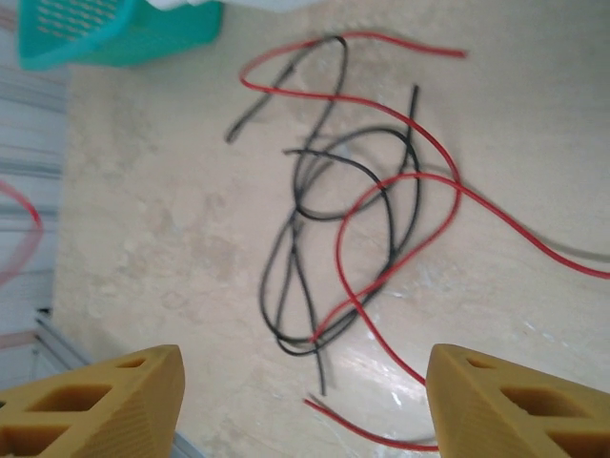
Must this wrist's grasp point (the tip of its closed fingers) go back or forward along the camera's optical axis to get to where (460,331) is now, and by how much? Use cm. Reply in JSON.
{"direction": "forward", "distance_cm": 13.1}

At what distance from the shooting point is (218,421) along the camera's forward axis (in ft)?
1.18

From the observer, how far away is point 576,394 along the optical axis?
6.7 cm

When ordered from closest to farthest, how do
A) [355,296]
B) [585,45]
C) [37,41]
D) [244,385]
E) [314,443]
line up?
1. [585,45]
2. [355,296]
3. [314,443]
4. [244,385]
5. [37,41]

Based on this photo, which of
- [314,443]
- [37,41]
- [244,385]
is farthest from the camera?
[37,41]

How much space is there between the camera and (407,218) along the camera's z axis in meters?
0.25

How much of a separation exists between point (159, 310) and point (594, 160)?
1.349 feet

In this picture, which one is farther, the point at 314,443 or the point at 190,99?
the point at 190,99

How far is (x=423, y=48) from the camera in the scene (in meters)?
0.24

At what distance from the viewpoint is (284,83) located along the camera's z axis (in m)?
0.31

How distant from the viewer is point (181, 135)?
0.40m

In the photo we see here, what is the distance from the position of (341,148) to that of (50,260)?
0.64 m

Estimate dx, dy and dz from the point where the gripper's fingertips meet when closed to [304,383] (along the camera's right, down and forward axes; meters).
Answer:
(0.001, 0.090, 0.203)

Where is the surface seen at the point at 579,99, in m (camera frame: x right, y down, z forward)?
(0.141, -0.065, 0.190)

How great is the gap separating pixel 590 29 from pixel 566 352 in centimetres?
16.5

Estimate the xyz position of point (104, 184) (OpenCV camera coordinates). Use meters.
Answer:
(-0.274, -0.058, 0.515)

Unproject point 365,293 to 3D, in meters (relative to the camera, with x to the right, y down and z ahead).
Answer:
(0.044, 0.047, 0.264)

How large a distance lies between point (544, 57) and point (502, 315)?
14.2 centimetres

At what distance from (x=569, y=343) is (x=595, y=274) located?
39 millimetres

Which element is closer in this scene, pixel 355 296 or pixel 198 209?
pixel 355 296

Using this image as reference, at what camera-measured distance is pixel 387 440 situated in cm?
25.1

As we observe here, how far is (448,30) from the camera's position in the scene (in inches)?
9.11

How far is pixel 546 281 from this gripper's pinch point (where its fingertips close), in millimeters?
166

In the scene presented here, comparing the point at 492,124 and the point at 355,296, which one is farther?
the point at 355,296

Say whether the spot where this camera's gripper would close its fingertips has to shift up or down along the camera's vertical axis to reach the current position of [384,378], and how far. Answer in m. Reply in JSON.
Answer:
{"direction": "down", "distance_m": 0.069}

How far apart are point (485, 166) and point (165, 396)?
0.672 feet

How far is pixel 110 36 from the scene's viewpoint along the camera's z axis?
287 millimetres
